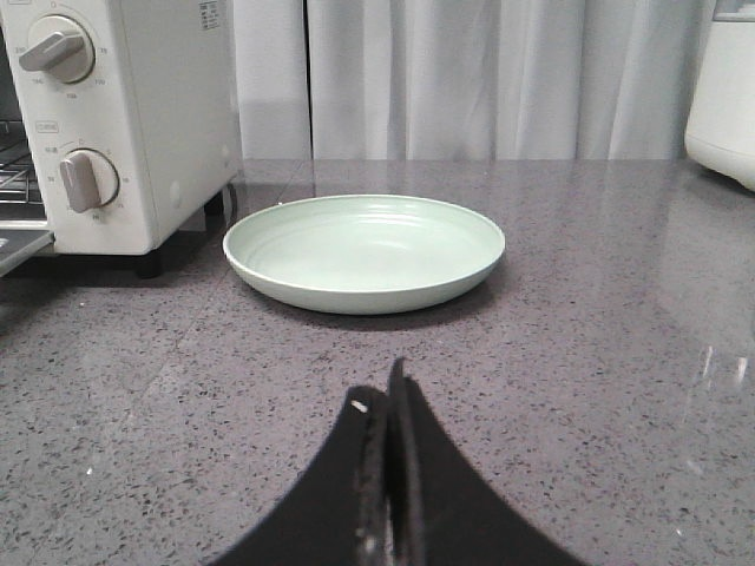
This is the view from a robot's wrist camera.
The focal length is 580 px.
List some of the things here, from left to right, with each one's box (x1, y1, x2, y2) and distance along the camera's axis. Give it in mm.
white toaster oven: [0, 0, 241, 275], 344 mm
pale green plate: [223, 195, 505, 315], 442 mm

